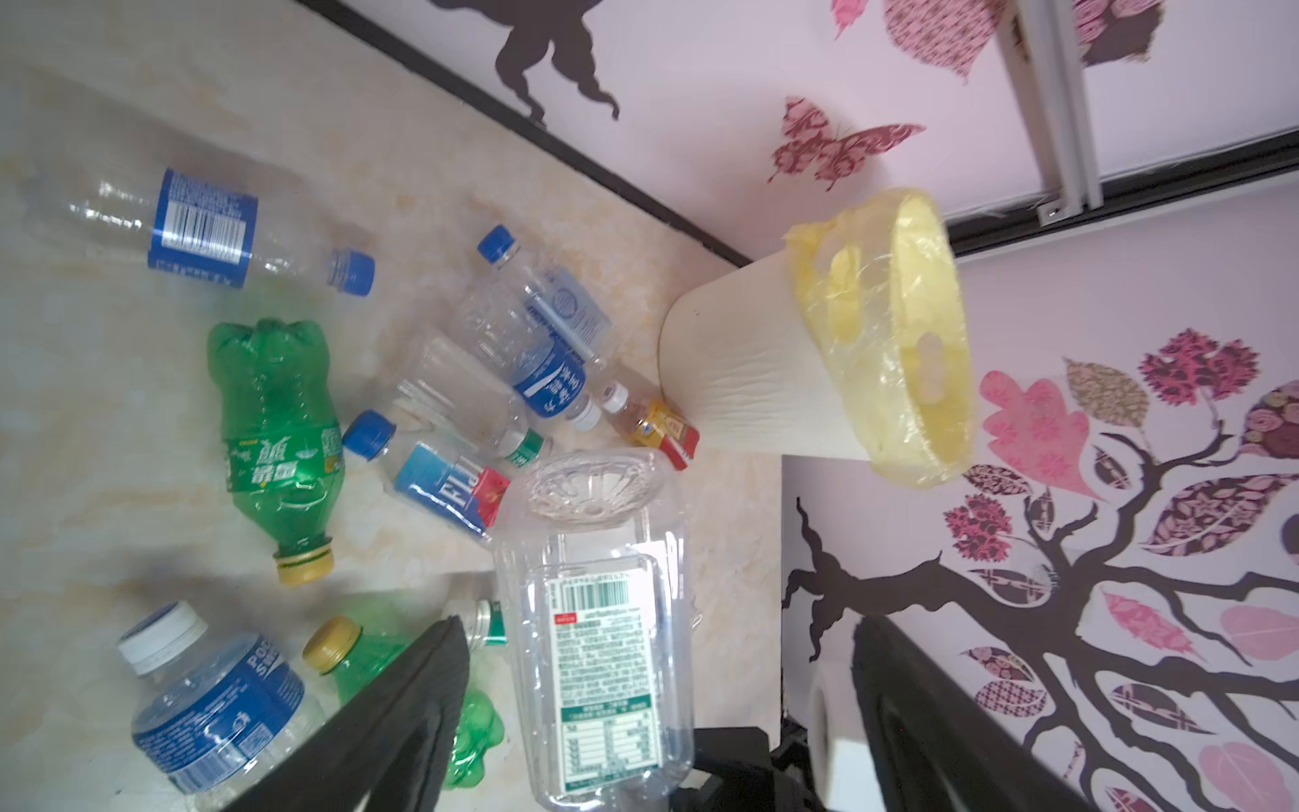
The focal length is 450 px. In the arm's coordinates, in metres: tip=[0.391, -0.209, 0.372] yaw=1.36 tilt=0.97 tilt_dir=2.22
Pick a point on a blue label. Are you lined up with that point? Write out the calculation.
Blue label: at (205, 221)
Where the gripper would land if it went straight down: (528, 605)
Error right in the image ~ -0.092 m
Error up in the image ~ 0.176 m
Image right, in the arm's axes = (cos(yaw), sin(yaw)) = (cos(1.36), sin(1.36)) = (0.209, 0.978)
Image up, in the arm's axes = (-sin(yaw), cos(yaw)) = (-0.978, 0.209)
Move = error right * image right + error up * image up = -0.092 * (0.209, 0.978) + 0.176 * (-0.978, 0.209) = (-0.191, -0.053) m
Target = tip + move = (0.391, -0.209) + (-0.191, -0.053) = (0.200, -0.262) m
Distance to move = sqrt((-0.191)**2 + (-0.053)**2) = 0.198 m
Lined up (within 0.02 m)? 0.198 >= 0.02, so no
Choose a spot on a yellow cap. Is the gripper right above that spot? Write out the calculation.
Yellow cap: at (335, 635)
Where the gripper would land if it went straight down: (528, 605)
Error right in the image ~ 0.006 m, after correcting for the viewing angle (in raw pixels, the point is left of the landing spot)
Error up in the image ~ -0.058 m
Image right, in the arm's axes = (cos(yaw), sin(yaw)) = (cos(1.36), sin(1.36)) = (0.209, 0.978)
Image up, in the arm's axes = (-sin(yaw), cos(yaw)) = (-0.978, 0.209)
Move = error right * image right + error up * image up = 0.006 * (0.209, 0.978) + (-0.058) * (-0.978, 0.209) = (0.058, -0.006) m
Target = tip + move = (0.391, -0.209) + (0.058, -0.006) = (0.449, -0.215) m
Distance to move = sqrt(0.058**2 + (-0.006)**2) = 0.058 m
Lined up (within 0.02 m)? 0.058 >= 0.02, so no
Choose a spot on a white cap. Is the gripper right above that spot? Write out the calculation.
White cap: at (173, 627)
Where the gripper would land if it went straight down: (528, 605)
Error right in the image ~ -0.072 m
Error up in the image ~ -0.039 m
Image right, in the arm's axes = (cos(yaw), sin(yaw)) = (cos(1.36), sin(1.36)) = (0.209, 0.978)
Image up, in the arm's axes = (-sin(yaw), cos(yaw)) = (-0.978, 0.209)
Move = error right * image right + error up * image up = -0.072 * (0.209, 0.978) + (-0.039) * (-0.978, 0.209) = (0.023, -0.079) m
Target = tip + move = (0.391, -0.209) + (0.023, -0.079) = (0.414, -0.288) m
Distance to move = sqrt(0.023**2 + (-0.079)**2) = 0.082 m
Lined up (within 0.02 m)? 0.082 >= 0.02, so no
